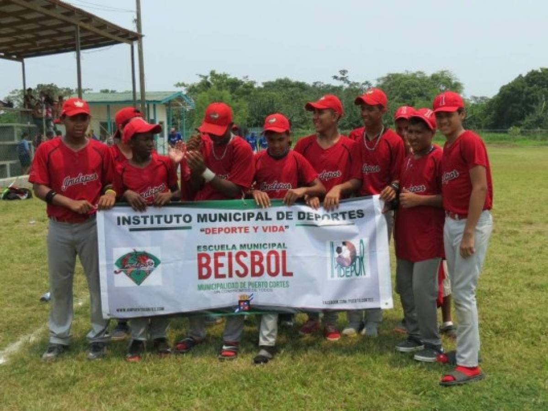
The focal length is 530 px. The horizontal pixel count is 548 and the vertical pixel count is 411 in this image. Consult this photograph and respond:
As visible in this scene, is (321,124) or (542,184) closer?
(321,124)

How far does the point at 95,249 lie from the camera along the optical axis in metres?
4.62

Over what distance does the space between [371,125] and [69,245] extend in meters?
2.87

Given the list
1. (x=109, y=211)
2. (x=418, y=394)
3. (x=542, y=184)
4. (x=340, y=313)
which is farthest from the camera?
(x=542, y=184)

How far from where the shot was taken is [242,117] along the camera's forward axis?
190ft

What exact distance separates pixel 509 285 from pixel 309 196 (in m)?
3.47

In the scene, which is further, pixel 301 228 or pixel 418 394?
pixel 301 228

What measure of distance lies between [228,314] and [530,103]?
80938 millimetres

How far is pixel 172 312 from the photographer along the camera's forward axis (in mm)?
4660

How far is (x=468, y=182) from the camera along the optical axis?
392 centimetres

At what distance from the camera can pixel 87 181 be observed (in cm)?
448

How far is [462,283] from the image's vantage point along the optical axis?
4.01m

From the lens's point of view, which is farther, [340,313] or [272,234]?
[340,313]

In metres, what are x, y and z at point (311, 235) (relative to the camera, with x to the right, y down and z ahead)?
(0.33, 0.27, 4.73)

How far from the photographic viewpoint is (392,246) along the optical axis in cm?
896

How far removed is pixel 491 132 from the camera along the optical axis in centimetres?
6347

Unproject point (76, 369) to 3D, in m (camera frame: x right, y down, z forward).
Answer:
(-1.60, 1.32, 4.30)

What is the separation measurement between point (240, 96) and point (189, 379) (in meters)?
69.6

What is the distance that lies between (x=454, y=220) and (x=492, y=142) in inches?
2232

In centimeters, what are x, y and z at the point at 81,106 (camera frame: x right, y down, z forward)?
(-162, -83, 447)

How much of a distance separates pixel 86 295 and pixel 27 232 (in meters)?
4.48

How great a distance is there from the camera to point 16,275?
723 centimetres

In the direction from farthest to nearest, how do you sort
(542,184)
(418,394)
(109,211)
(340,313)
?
(542,184)
(340,313)
(109,211)
(418,394)
